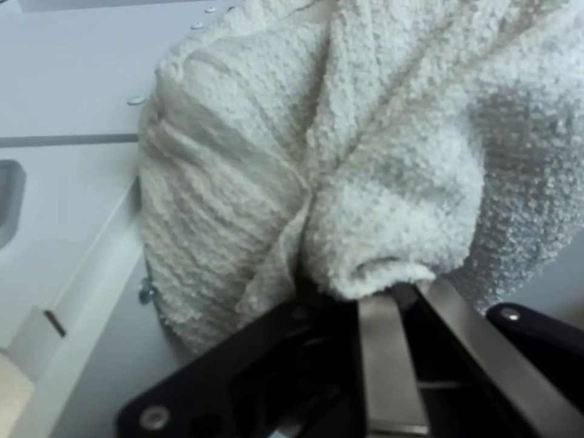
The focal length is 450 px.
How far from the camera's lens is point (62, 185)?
0.144 meters

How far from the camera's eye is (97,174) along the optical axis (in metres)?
0.147

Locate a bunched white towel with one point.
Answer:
(382, 158)

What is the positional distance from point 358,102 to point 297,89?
2.0 cm

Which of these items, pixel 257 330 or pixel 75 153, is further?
pixel 75 153

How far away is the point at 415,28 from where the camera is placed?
0.122m

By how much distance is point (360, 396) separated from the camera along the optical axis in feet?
0.276

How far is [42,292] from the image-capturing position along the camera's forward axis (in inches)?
4.40

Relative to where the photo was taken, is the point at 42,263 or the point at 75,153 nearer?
the point at 42,263

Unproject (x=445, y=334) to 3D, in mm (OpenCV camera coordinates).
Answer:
(38, 29, 110)

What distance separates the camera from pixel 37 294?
11.1cm

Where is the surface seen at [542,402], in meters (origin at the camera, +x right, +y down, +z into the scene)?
(0.044, 0.032, 0.078)

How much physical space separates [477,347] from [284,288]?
5.0 centimetres

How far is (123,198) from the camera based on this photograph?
5.42 inches

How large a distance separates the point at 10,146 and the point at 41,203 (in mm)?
46

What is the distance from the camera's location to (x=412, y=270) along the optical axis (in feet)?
0.391

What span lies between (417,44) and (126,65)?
14.4 centimetres
